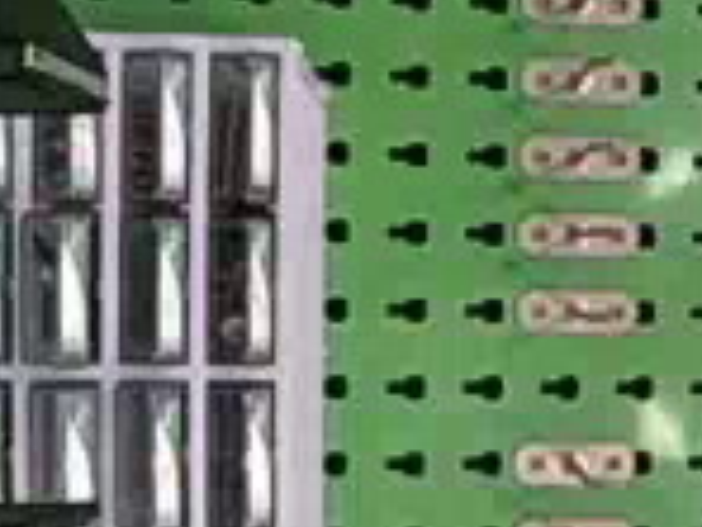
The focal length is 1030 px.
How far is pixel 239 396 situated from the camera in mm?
575

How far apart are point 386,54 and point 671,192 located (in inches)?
8.91

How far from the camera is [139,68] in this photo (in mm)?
584

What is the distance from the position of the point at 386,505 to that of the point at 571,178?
270mm

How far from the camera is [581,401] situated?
72.3 centimetres

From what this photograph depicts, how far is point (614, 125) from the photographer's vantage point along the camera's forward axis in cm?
72.5

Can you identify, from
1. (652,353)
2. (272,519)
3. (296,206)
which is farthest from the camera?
(652,353)

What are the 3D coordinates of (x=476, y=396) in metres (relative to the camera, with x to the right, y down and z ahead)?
(0.091, 0.095, 0.728)

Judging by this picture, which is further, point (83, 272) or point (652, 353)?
point (652, 353)

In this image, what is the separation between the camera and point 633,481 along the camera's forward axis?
71.9 cm

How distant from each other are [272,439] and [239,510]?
0.043 meters

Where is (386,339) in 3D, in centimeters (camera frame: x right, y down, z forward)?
(2.7, 5.4, 73.5)

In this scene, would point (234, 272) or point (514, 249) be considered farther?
point (514, 249)

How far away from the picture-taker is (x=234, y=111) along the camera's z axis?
22.95 inches

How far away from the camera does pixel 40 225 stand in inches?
22.71

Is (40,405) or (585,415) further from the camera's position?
(585,415)

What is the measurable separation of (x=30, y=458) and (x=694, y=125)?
485 mm

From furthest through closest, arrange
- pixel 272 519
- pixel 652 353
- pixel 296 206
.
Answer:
pixel 652 353 > pixel 296 206 > pixel 272 519

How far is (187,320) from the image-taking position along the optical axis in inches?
22.63

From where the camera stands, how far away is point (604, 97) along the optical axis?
0.726m

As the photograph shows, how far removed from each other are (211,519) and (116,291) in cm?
13.3

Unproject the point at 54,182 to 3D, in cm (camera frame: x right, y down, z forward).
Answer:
(-15.4, -4.2, 58.3)

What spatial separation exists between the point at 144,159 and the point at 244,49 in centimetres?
8.0
